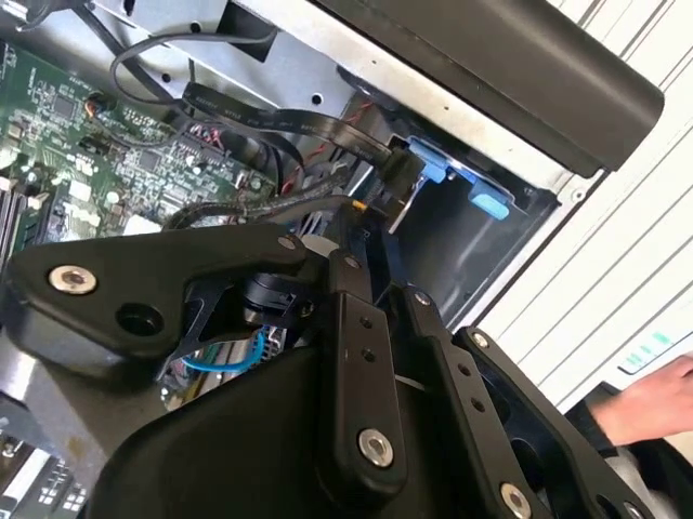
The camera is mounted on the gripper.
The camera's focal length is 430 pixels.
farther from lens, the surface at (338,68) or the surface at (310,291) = The surface at (338,68).
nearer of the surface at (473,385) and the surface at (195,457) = The surface at (195,457).
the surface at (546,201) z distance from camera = 165 millimeters.
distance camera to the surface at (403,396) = 90 millimeters.
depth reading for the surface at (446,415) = 84 millimeters.
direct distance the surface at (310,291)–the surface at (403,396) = 36 millimeters.
